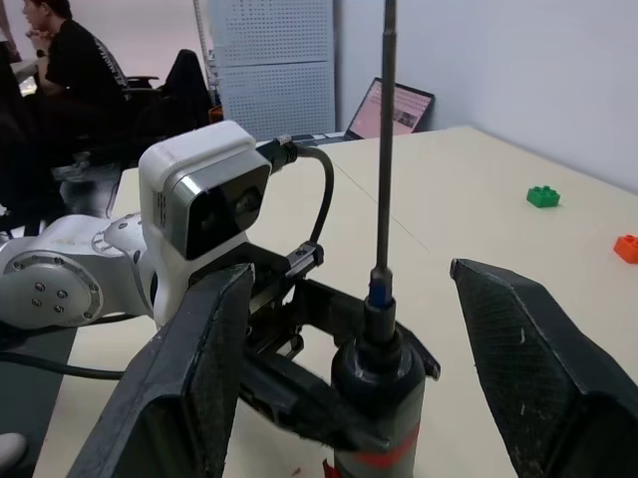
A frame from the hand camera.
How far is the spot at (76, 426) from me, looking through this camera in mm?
That's 291 mm.
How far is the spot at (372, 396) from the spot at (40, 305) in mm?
Straight line: 201 mm.
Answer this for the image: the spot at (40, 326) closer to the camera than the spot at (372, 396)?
Nope.
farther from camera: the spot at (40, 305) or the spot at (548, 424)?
The spot at (40, 305) is further away.
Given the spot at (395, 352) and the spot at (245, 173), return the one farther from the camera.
The spot at (245, 173) is the farther one.
